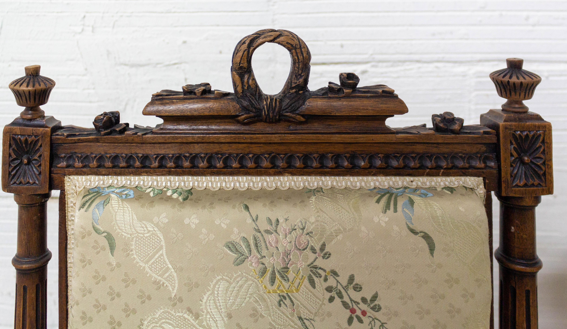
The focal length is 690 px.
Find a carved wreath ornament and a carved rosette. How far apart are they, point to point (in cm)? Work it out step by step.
Carved wreath ornament: pixel (253, 91), depth ≈ 61.2 cm
Carved rosette: pixel (527, 159), depth ≈ 61.2 cm
Gap across the image ≈ 25.2 cm
Depth gap = 61.2 − 61.2 = 0.0 cm
Straight-line distance = √(gap across the image² + depth gap²) = √(25.2² + 0.0²) = 25.2 cm
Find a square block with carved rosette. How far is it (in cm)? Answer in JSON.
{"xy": [523, 152], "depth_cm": 61.7}
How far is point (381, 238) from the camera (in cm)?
60.1
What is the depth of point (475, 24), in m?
0.795
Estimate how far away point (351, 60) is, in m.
0.812
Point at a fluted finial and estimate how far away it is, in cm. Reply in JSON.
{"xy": [32, 92], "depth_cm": 60.7}
